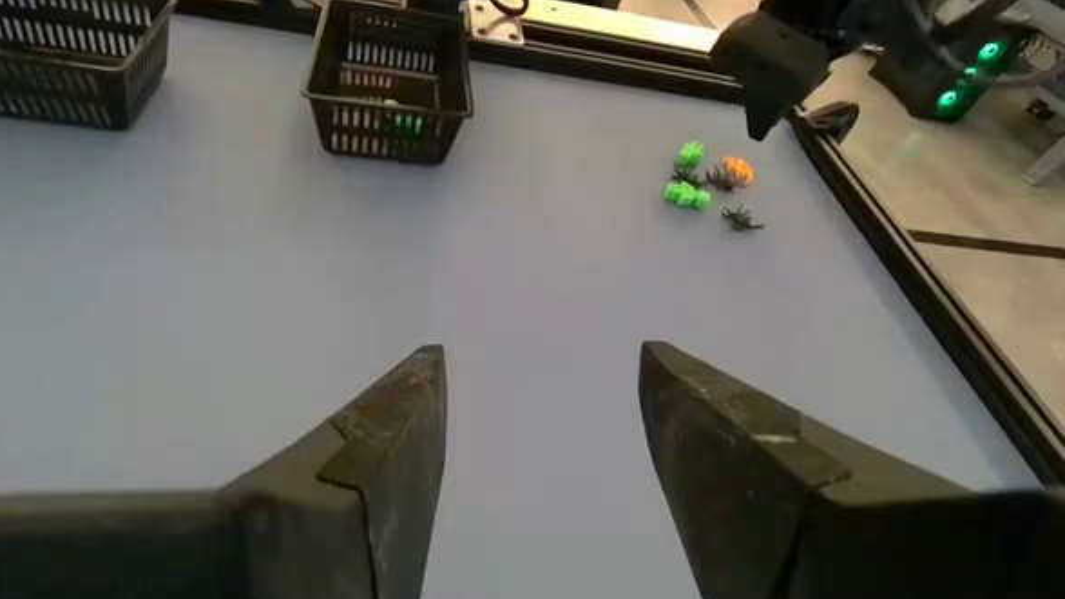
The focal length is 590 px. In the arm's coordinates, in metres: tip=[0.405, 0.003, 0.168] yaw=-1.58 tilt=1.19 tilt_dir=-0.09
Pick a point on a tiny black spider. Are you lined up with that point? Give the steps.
Tiny black spider: at (736, 216)
Spot straight below the gripper: below the picture
Error right in the picture ≈ 0.218 m
Error up in the picture ≈ 0.301 m
Picture right, in the arm's axes = (cos(yaw), sin(yaw)) = (cos(-1.58), sin(-1.58)) = (-0.009, -1.000)
Picture up, in the arm's axes = (-sin(yaw), cos(yaw)) = (1.000, -0.009)
Move = error right × picture right + error up × picture up = 0.218 × (-0.009, -1.000) + 0.301 × (1.000, -0.009) = (0.299, -0.221) m
New position = tip + move = (0.405, 0.003) + (0.299, -0.221) = (0.704, -0.218) m
Distance to move = √(0.299² + (-0.221)²) = 0.372 m
Lined up (within 0.02 m)? 0.372 ≥ 0.02, so no
